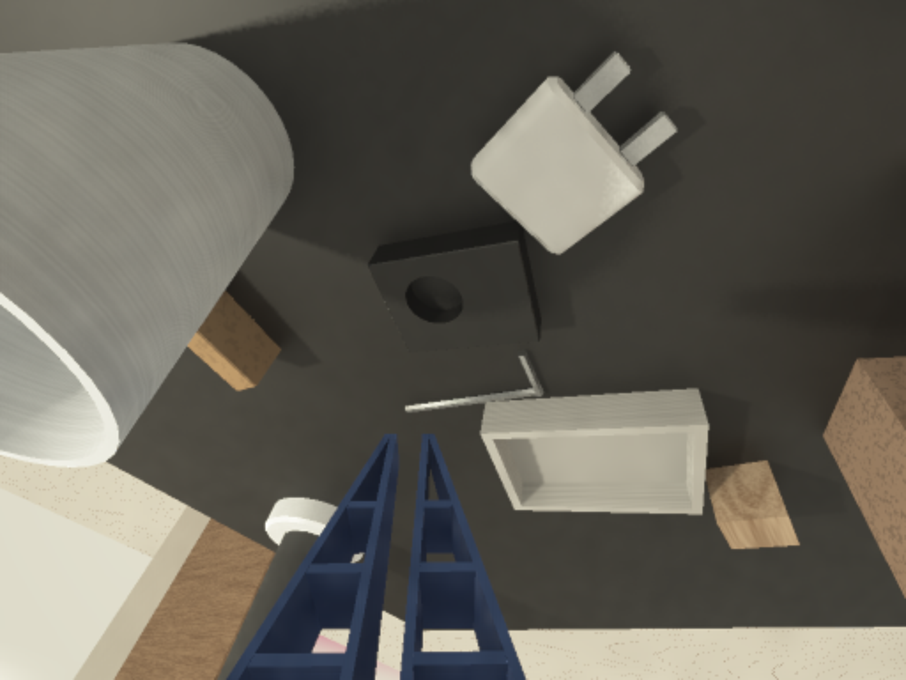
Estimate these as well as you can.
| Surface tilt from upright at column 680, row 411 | 0 degrees |
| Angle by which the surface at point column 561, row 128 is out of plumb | 90 degrees |
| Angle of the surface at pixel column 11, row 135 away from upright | 7 degrees |
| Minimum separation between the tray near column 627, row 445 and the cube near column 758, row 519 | 0.4 cm |
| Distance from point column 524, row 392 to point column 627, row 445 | 6.5 cm |
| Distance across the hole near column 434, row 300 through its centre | 2.4 cm |
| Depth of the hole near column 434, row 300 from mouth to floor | 0.9 cm |
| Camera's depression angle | 46 degrees |
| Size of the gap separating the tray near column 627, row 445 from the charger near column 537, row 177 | 9.1 cm |
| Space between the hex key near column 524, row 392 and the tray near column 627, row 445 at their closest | 0.3 cm |
